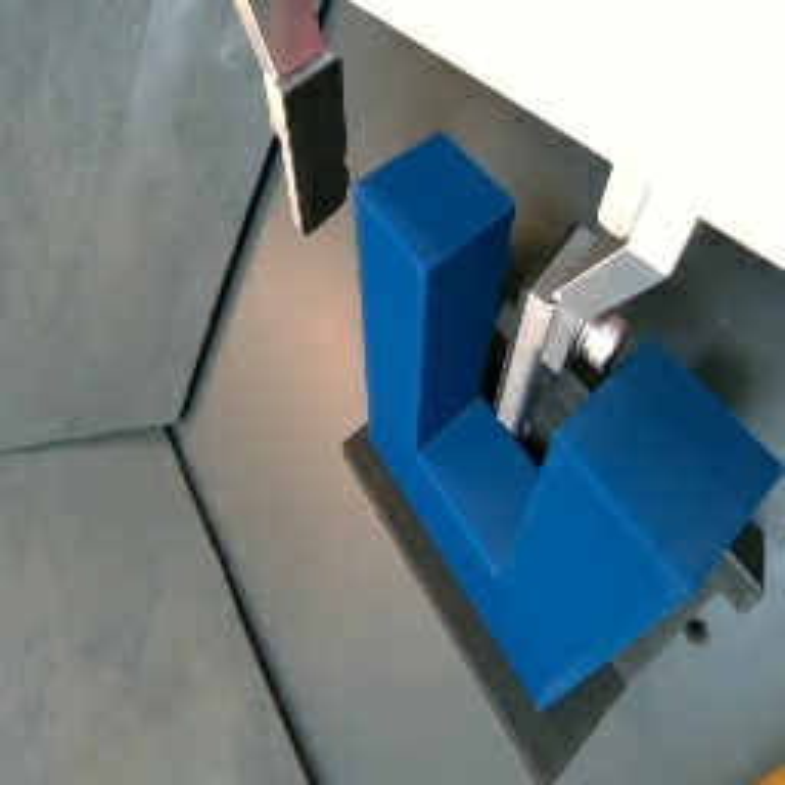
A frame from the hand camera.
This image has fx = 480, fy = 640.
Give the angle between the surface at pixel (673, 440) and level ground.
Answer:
Approx. 50°
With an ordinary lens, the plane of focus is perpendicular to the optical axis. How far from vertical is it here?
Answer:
Approx. 52°
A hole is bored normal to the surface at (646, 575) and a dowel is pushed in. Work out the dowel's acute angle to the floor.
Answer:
Approx. 49°
